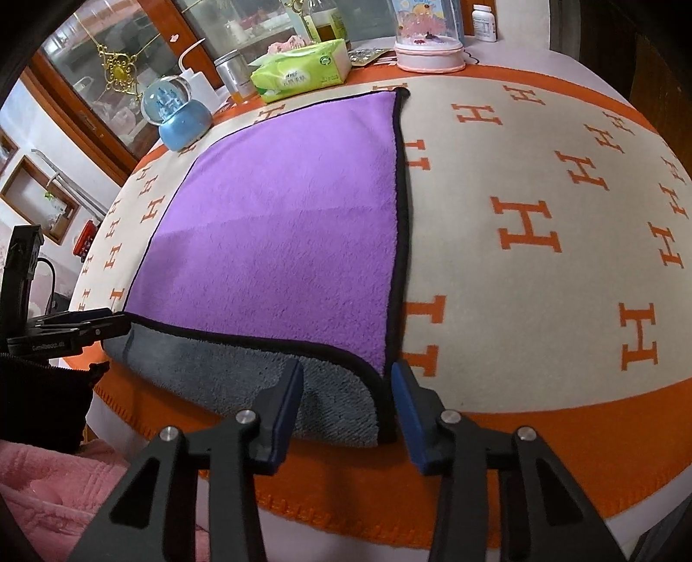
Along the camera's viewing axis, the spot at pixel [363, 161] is 7.7 inches out.
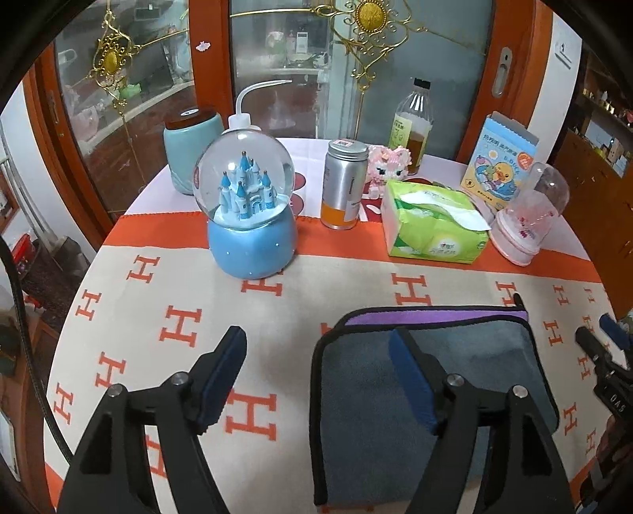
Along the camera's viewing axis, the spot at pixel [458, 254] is 10.9 inches out.
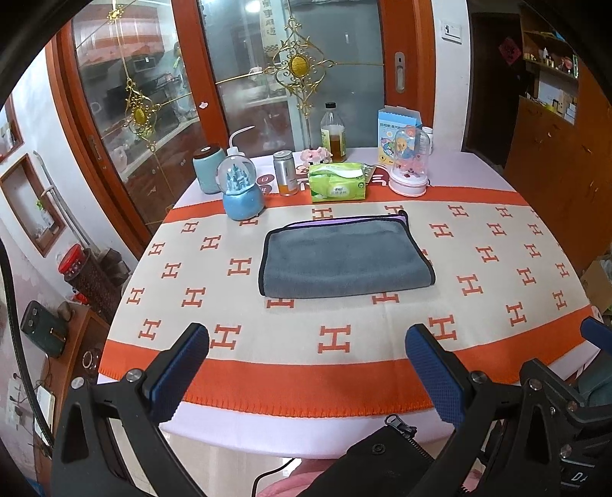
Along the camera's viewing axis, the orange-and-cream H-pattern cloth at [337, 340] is 13.1 inches out.
